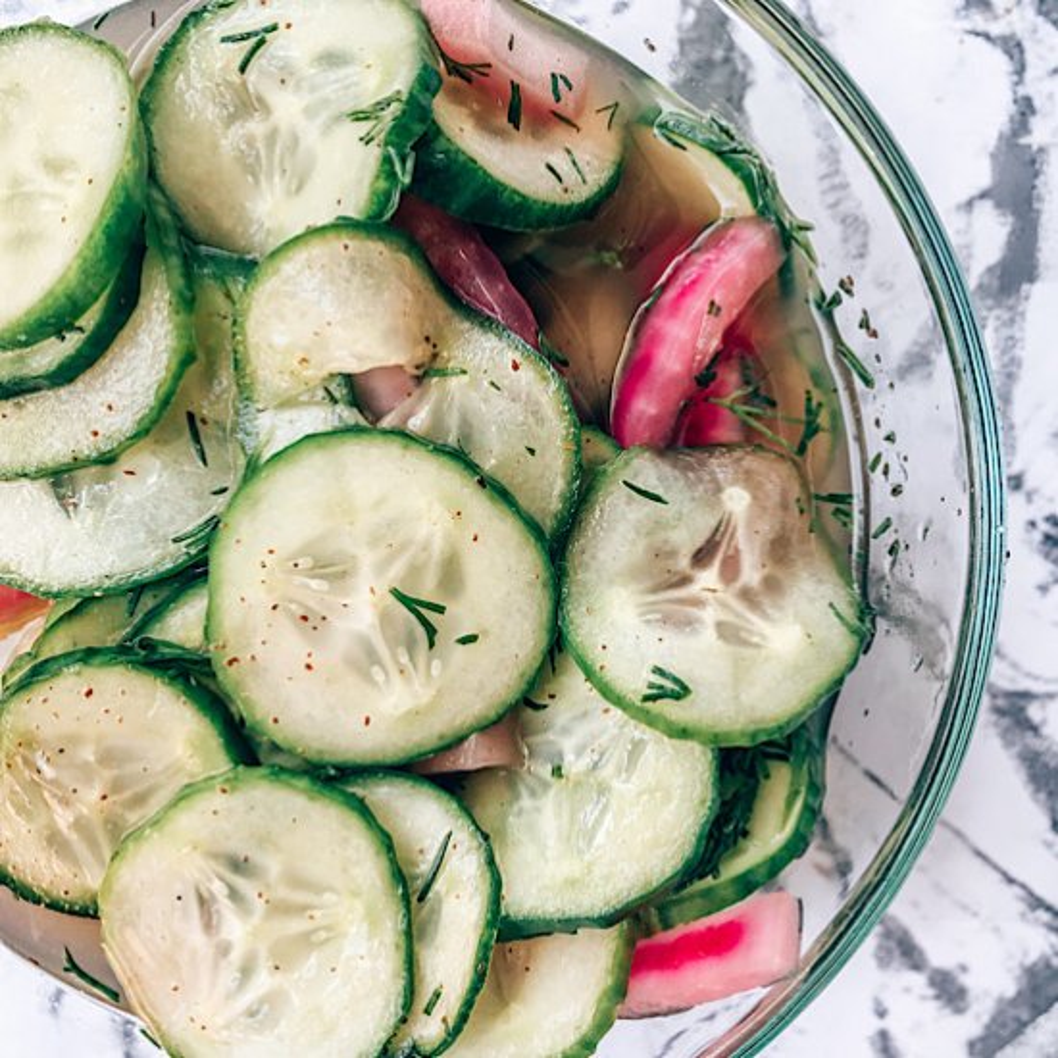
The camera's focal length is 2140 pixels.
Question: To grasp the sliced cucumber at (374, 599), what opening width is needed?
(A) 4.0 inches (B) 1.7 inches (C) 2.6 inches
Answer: B

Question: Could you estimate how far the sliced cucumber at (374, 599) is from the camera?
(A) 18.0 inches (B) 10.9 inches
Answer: B

